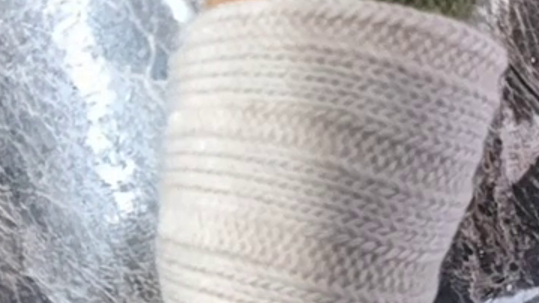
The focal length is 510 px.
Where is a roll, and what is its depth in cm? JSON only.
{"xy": [322, 194], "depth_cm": 4.9}
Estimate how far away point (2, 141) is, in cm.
8.8
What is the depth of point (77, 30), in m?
0.086
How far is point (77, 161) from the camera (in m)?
0.090
